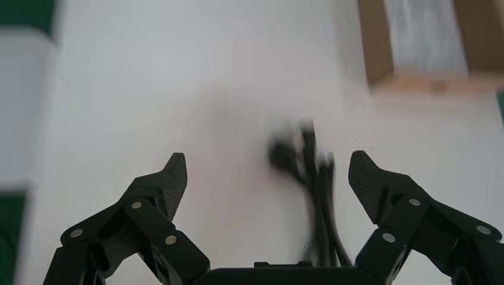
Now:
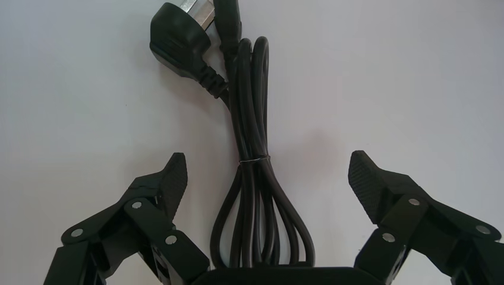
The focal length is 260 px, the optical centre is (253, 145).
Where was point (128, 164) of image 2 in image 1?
[246, 229]
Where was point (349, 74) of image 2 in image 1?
hidden
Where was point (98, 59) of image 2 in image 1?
[232, 165]
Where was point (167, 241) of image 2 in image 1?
on the gripper
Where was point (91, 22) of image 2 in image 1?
[229, 145]
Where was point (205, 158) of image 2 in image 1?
[290, 226]
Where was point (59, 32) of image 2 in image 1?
[213, 151]
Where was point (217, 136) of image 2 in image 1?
[297, 213]
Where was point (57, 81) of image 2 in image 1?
[210, 178]
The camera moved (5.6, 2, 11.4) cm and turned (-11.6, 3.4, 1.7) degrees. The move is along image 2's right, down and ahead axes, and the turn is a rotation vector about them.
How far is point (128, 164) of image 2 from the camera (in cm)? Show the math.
Match in image 1: (246, 229)
Lens distortion: small
Without the rotation = (246, 229) rotated by (11.6, -3.4, -1.7) degrees = (233, 174)
Disparity in x = 233 - 128 = 105 px
Pixels from centre = 233 - 253 = -20 px
Depth = (focal length × move right - pixels from centre × move ahead) / disparity = (260 × 5.6 - (-20) × 11.4) / 105 = (1456 - (-228)) / 105 = 1684 / 105 = 16.0 cm
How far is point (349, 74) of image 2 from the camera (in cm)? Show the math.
Match in image 1: hidden, so can't triangulate
Estimated depth ≈ 19.2 cm
